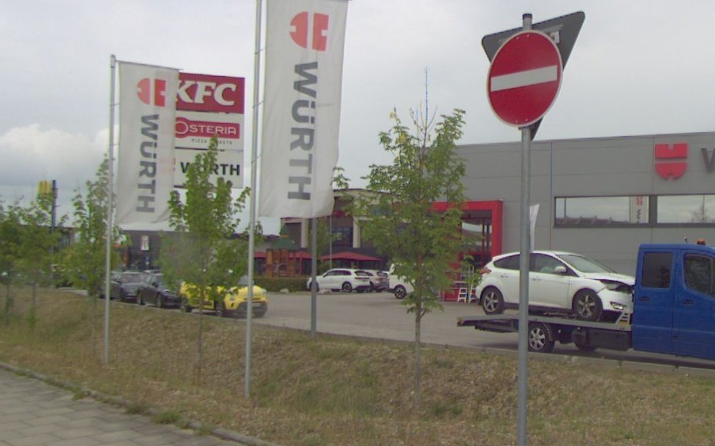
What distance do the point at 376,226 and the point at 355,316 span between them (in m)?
15.3

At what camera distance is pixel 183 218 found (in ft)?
55.7

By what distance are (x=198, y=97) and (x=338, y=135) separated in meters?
61.5

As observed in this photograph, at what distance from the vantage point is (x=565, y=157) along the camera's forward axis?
95.0 feet

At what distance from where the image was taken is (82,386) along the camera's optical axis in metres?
8.30

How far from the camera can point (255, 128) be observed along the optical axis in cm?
1342

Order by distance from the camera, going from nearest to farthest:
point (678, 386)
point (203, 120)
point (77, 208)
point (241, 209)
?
point (678, 386) < point (241, 209) < point (77, 208) < point (203, 120)

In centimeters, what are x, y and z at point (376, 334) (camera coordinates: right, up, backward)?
(53, -285, -1954)

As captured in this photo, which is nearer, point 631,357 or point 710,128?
point 631,357

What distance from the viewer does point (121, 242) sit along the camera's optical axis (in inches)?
855

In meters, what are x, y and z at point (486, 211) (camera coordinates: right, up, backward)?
(5.86, 0.51, -33.00)

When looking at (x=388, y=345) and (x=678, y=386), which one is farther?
(x=388, y=345)

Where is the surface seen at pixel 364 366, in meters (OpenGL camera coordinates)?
(0.19, -2.99, -15.91)

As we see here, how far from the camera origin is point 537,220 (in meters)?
29.4

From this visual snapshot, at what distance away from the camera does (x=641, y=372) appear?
12137 mm

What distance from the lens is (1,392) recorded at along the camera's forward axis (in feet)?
27.4

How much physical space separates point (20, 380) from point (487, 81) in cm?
679

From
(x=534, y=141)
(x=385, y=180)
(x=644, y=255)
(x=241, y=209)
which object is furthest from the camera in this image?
(x=534, y=141)

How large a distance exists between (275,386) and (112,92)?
8116mm

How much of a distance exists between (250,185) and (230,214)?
2.34 feet

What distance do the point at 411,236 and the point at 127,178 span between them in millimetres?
10757

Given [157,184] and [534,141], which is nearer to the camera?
[157,184]

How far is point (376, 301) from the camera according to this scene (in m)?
35.1
